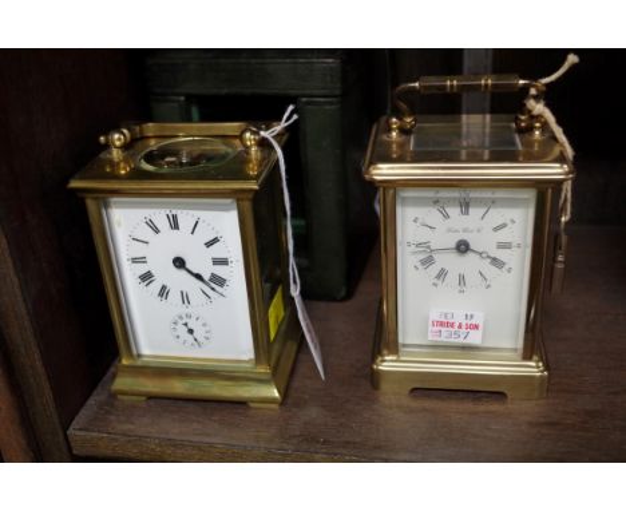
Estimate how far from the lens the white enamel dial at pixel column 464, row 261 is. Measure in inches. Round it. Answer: 20 inches
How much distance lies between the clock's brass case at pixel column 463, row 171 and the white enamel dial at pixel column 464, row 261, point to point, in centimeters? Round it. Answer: 5 centimeters
